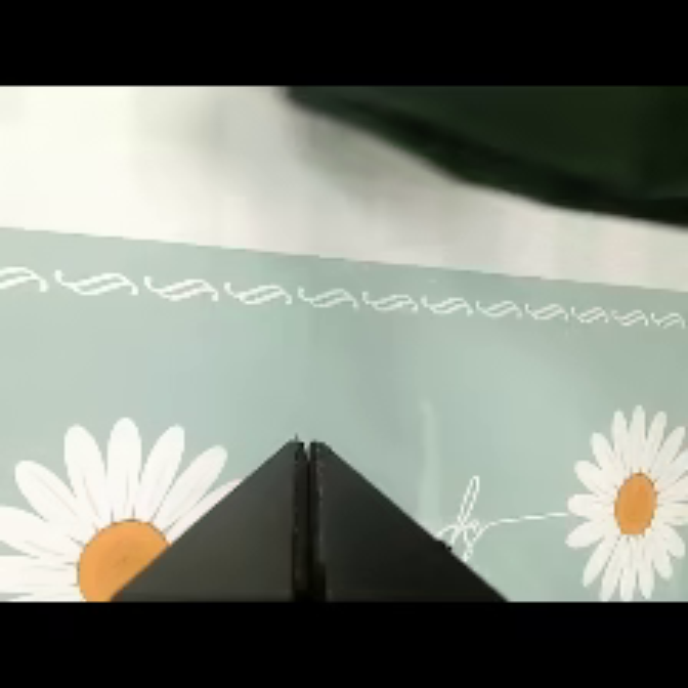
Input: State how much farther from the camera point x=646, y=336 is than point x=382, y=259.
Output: 9.4 cm
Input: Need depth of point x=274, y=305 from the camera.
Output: 32.5 cm
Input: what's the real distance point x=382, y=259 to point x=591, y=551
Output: 22.0 cm
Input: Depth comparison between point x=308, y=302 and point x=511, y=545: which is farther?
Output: point x=511, y=545
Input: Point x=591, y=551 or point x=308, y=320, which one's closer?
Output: point x=308, y=320
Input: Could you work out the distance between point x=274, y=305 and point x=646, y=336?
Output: 24.8 cm
